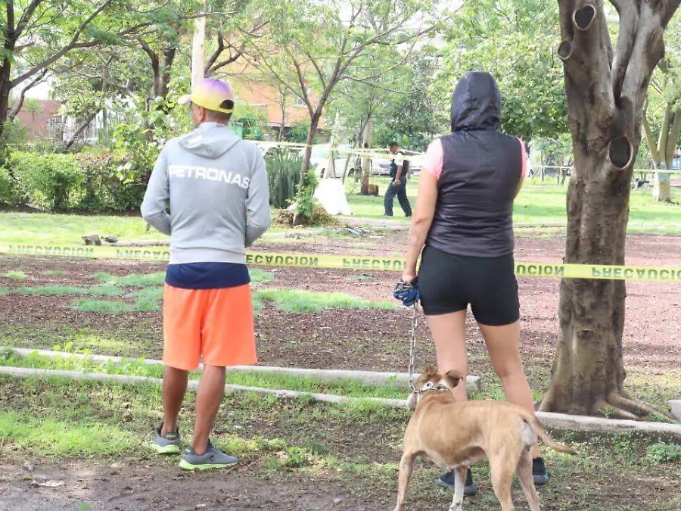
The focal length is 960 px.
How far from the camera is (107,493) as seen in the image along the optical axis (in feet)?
14.1

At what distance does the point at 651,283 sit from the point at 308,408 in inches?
302

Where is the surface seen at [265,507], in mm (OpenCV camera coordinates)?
(-325, 1097, 4194)

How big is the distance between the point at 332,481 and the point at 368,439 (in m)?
0.74

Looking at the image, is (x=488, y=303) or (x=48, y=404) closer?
(x=488, y=303)

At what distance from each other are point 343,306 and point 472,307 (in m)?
5.62

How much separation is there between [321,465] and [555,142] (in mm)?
61447

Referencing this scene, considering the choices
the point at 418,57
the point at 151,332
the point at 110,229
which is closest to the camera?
the point at 151,332

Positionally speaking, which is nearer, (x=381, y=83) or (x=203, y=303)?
(x=203, y=303)

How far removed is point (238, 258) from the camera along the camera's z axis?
15.2 ft

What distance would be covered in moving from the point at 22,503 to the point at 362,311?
5.71 metres

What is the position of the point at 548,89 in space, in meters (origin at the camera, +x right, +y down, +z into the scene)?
(6.21, -4.94, 28.74)

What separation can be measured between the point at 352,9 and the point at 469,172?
21347mm

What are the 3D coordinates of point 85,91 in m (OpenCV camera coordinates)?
(-8.41, -5.42, 31.80)

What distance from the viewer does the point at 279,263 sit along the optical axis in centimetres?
645

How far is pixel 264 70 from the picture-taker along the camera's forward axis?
27.1m

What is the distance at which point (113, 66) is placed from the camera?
27.7 meters

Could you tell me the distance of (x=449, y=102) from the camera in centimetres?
3264

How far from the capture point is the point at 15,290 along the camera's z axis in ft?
33.5

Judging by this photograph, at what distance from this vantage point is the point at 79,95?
3141 cm

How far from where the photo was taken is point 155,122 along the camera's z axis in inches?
694

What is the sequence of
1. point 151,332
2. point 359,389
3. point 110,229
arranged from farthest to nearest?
point 110,229
point 151,332
point 359,389

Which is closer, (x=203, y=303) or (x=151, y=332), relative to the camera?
(x=203, y=303)
